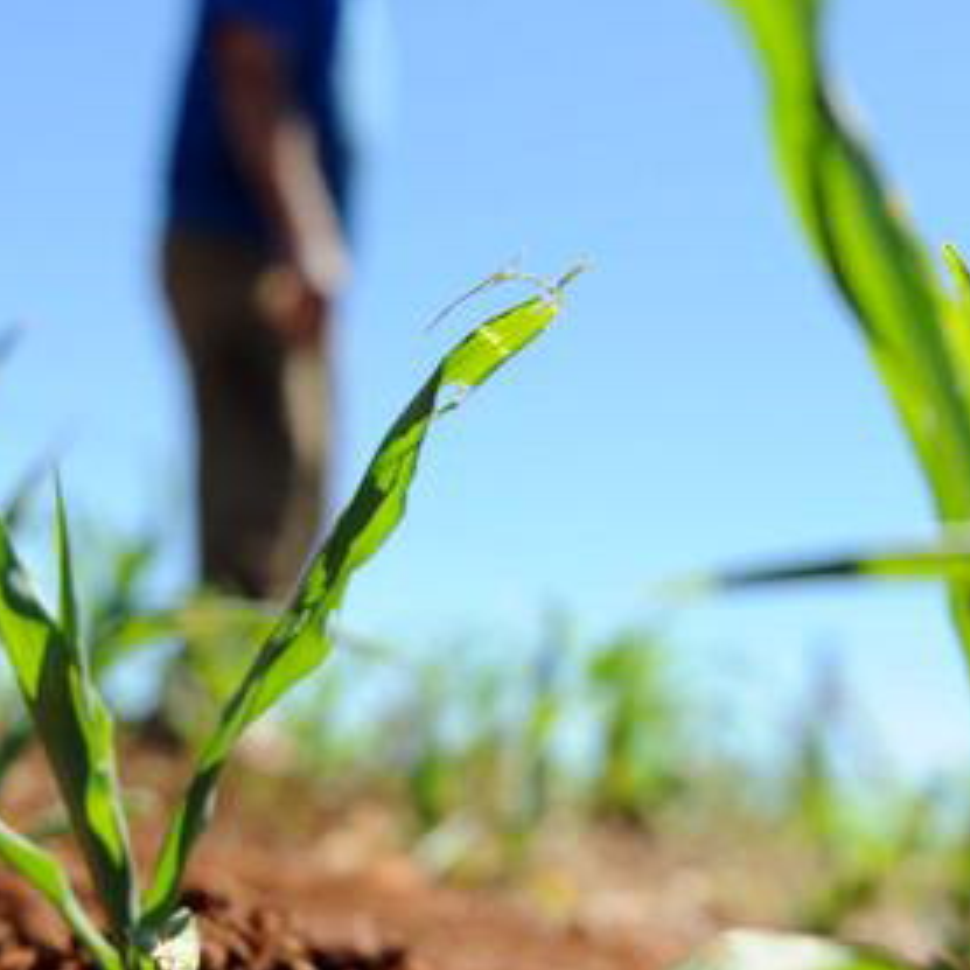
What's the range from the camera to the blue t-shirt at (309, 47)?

3.88 m

